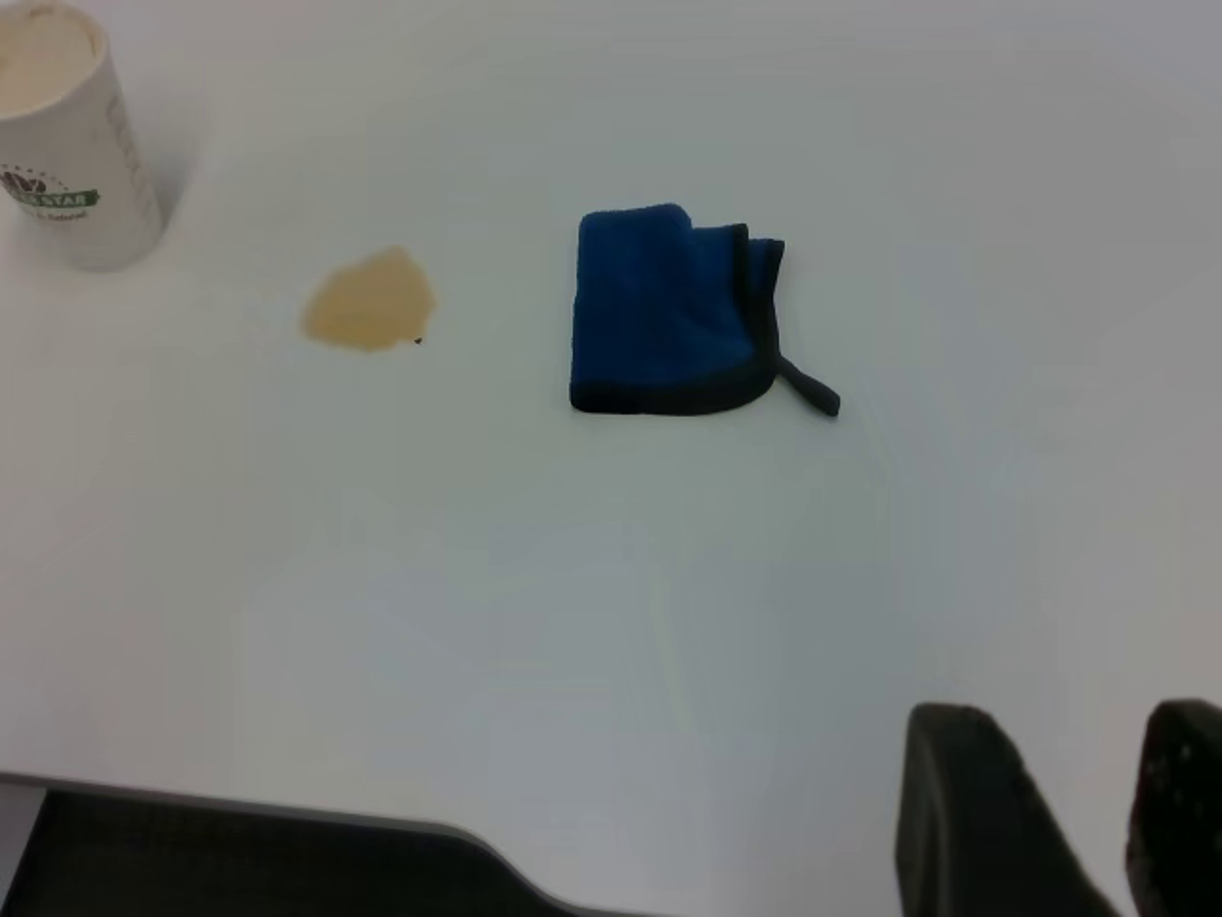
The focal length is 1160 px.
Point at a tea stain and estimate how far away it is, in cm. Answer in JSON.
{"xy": [375, 304], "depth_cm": 61.3}
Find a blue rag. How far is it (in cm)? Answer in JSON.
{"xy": [673, 310], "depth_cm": 59.1}
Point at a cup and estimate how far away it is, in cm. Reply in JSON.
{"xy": [69, 161], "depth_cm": 55.8}
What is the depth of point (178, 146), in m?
0.68
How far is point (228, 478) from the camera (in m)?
0.56
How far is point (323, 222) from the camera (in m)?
0.65
